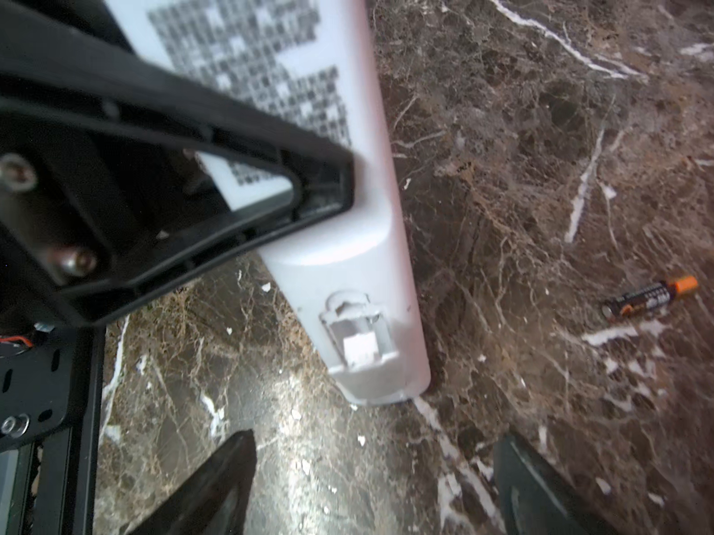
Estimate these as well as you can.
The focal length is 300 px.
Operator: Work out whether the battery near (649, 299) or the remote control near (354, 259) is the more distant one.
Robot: The battery
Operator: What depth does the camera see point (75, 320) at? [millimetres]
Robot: 81 mm
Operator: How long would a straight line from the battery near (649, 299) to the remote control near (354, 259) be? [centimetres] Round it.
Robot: 16 cm
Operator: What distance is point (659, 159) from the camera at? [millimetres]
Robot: 178 mm
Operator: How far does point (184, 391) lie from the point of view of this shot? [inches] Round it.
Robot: 8 in
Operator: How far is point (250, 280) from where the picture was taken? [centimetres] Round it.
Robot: 22 cm
